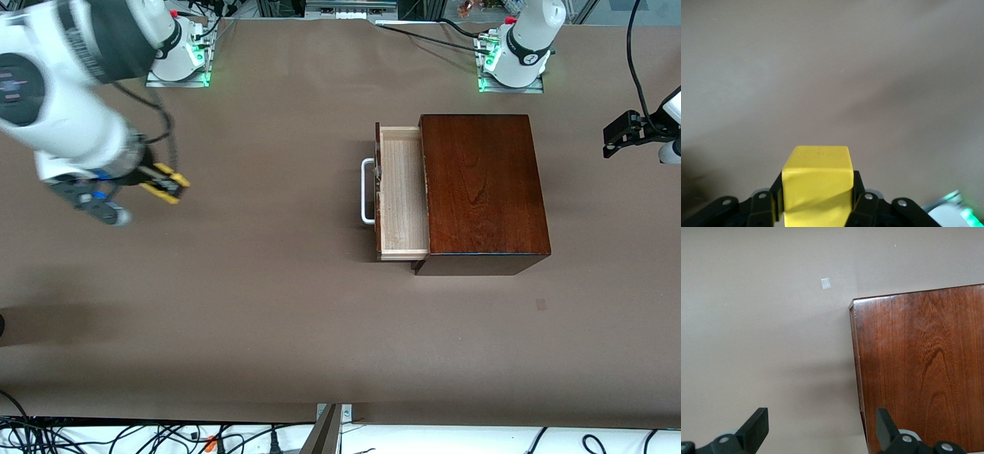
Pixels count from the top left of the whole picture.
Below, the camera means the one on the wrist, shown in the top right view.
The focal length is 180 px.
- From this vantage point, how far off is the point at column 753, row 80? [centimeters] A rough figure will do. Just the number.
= 46
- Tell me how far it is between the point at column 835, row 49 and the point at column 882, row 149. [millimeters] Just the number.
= 311
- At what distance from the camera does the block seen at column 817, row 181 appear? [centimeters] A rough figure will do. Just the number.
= 13
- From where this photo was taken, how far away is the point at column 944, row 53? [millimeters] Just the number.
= 483
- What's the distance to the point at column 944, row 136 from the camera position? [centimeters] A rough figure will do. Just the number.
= 55
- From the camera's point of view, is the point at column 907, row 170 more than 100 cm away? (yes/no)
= no
